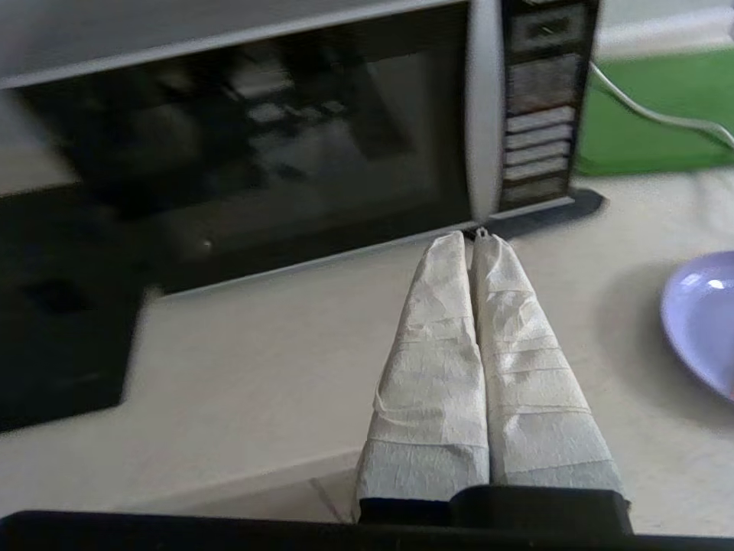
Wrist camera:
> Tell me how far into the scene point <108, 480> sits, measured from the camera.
Around 47.3 cm
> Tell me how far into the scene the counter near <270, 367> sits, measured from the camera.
Around 51.9 cm
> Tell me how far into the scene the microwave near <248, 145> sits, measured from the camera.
Around 45.0 cm
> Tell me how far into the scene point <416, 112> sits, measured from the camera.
Around 45.1 cm
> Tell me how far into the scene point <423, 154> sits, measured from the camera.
Around 48.4 cm
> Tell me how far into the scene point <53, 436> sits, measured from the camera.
Around 51.8 cm
